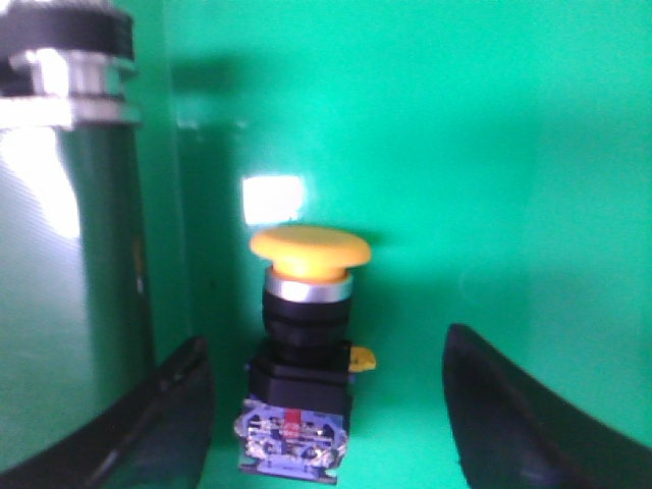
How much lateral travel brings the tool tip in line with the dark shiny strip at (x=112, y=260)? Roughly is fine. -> Left 53 mm.
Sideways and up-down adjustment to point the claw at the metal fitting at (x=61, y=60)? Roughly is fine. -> Left 60 mm and up 67 mm.
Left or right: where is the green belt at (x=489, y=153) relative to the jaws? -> Right.
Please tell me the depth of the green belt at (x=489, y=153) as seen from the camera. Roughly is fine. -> Roughly 175 mm.
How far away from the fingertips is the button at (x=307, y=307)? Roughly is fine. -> Roughly 36 mm.
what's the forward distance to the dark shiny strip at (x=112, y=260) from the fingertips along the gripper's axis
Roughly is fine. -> Roughly 11 mm.
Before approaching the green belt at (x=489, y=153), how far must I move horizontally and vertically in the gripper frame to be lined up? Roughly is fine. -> Right 54 mm and up 35 mm.
